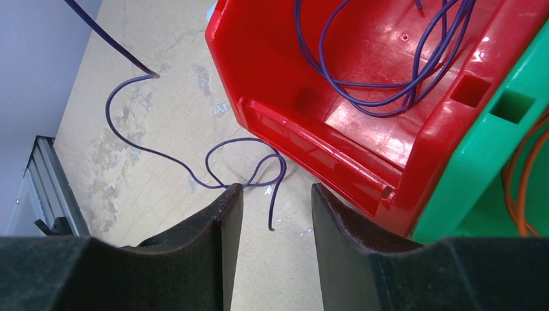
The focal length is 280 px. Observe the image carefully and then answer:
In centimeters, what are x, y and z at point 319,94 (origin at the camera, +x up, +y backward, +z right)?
(4.4, -18.6, 2.6)

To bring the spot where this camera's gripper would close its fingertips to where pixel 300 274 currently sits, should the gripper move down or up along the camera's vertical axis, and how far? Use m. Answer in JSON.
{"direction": "down", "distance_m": 0.060}

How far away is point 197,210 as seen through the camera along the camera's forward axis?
0.248 meters

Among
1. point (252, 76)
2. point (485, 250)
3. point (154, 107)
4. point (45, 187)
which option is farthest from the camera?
point (45, 187)

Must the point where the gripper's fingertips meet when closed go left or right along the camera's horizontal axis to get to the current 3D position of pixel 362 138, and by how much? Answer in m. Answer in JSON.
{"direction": "right", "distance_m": 0.051}

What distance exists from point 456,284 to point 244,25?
0.461 ft

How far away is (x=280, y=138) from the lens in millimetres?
160

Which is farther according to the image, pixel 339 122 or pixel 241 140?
pixel 241 140

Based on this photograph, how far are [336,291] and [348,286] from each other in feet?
0.057

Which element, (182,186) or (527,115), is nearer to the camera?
(527,115)

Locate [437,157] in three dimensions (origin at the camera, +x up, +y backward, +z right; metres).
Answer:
(0.001, -0.079, 0.045)

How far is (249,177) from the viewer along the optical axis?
217 millimetres

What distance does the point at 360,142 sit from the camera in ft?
0.552

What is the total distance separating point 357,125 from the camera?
17.0cm

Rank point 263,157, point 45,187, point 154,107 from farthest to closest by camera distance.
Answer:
point 45,187 → point 154,107 → point 263,157

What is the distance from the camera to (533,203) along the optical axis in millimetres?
118

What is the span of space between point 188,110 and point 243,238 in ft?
0.438

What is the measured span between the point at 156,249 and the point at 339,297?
0.054 m

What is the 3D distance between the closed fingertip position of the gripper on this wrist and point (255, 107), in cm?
4.8

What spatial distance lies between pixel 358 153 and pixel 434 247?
103 mm

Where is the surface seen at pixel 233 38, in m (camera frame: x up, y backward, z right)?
(0.061, -0.140, -0.023)

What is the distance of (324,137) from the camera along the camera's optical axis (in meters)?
0.142

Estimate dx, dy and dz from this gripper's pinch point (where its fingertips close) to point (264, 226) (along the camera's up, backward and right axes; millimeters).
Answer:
(-33, -56, -10)

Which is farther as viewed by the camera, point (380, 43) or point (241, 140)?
point (241, 140)

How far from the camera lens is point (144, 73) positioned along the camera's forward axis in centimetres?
31.9

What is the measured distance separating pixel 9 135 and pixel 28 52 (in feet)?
0.502

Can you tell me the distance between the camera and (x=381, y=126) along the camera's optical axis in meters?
0.161
